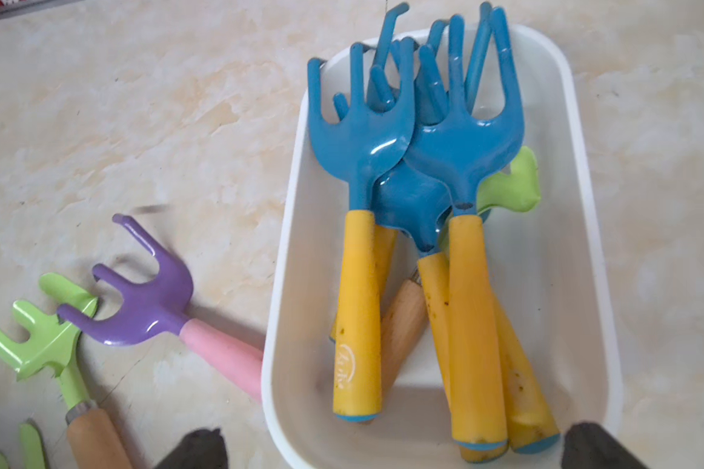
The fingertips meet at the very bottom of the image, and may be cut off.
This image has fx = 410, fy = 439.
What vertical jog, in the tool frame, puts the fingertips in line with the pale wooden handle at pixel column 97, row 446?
down 13.9 centimeters
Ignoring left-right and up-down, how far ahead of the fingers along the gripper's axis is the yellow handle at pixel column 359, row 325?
about 10.6 centimeters
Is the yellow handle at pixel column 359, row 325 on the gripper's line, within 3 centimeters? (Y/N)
N
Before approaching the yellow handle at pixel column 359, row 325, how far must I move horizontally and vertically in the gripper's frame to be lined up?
left 1.6 centimeters; down 4.9 centimeters
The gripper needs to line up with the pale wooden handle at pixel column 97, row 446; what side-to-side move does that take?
left 18.3 centimeters
